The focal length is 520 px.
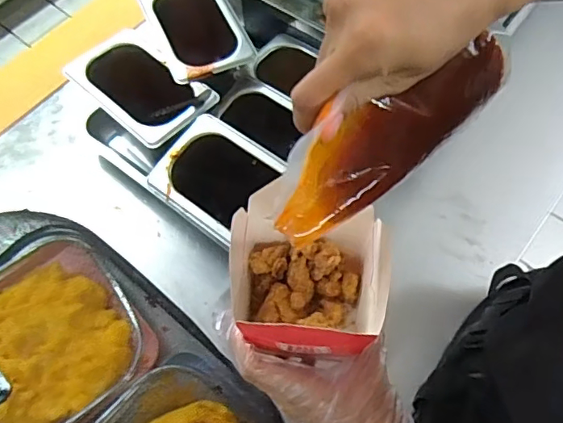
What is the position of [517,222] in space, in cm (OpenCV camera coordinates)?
(32.2, 1.5, 71.2)

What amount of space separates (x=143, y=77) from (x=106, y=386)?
398 mm

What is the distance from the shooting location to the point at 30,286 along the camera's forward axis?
0.64 m

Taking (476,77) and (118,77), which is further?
(118,77)

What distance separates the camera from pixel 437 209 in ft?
2.33

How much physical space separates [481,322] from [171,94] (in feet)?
1.57

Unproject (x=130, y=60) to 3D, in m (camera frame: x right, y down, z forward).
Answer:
(-0.204, -0.203, 0.703)

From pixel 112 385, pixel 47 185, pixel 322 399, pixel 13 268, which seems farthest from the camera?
pixel 47 185

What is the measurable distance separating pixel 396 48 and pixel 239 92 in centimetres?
44.7

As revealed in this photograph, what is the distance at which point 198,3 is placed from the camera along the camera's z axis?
76.4 cm

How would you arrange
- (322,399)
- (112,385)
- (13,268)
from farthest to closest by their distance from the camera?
(13,268), (112,385), (322,399)

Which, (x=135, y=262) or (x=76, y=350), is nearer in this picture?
(x=76, y=350)

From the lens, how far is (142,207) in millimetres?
740

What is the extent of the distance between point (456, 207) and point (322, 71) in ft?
1.63

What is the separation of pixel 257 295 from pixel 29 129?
0.57 m

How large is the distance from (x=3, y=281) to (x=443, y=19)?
23.56 inches

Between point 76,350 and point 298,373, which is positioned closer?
point 298,373

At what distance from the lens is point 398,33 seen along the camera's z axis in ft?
0.87

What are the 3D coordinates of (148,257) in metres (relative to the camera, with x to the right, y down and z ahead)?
(-0.177, 0.062, 0.691)

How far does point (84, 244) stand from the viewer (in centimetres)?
65.2

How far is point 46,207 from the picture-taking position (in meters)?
0.74

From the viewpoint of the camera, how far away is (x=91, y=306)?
64.1 cm

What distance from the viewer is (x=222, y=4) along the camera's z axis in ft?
2.33
